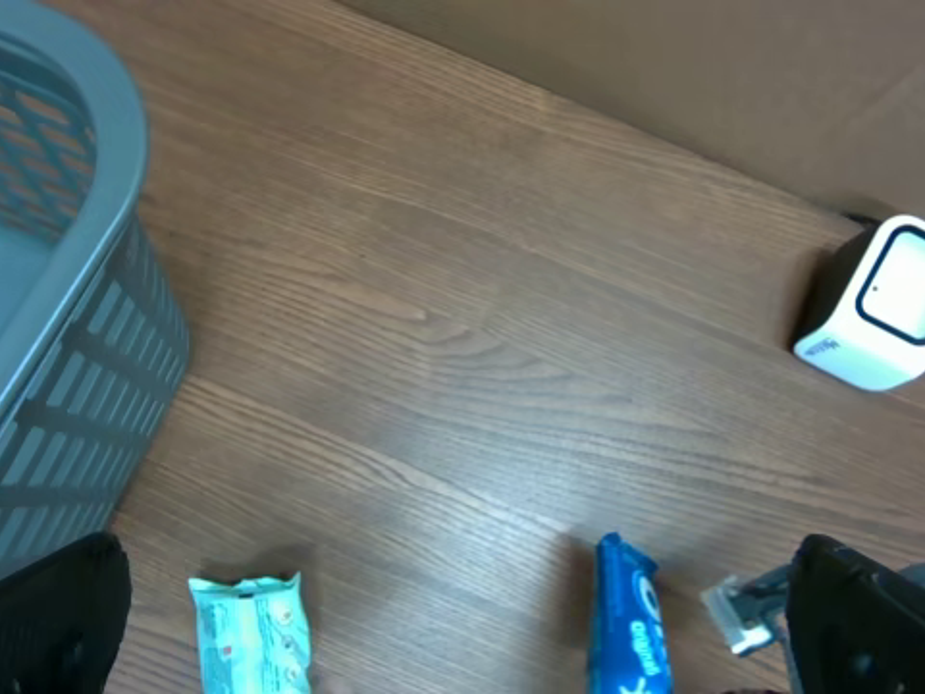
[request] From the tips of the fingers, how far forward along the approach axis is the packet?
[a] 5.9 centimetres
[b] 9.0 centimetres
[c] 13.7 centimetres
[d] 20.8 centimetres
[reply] d
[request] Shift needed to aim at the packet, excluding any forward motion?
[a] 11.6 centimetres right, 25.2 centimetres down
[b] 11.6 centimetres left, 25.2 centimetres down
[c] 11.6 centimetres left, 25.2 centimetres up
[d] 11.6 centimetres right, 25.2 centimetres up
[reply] a
